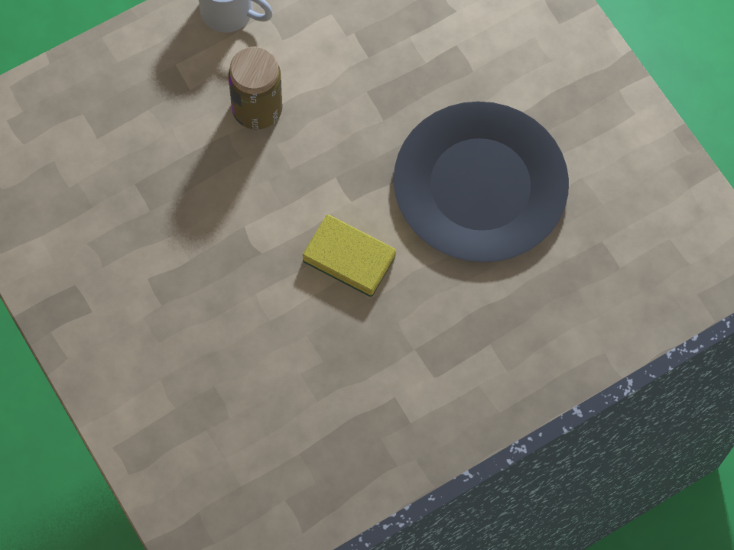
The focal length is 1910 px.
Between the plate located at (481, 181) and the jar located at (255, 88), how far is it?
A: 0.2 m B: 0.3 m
B: 0.3 m
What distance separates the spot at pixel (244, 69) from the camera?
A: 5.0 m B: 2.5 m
B: 2.5 m
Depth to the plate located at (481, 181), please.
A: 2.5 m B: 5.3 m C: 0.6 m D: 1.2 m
A: 2.5 m
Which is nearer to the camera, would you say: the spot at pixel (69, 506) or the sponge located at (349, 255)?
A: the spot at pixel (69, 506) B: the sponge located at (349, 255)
B: the sponge located at (349, 255)
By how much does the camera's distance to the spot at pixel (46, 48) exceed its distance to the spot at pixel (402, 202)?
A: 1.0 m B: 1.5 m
A: 1.0 m
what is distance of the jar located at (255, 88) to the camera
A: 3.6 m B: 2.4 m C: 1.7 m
B: 2.4 m
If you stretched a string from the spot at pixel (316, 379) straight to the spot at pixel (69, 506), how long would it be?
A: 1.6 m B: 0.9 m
B: 0.9 m
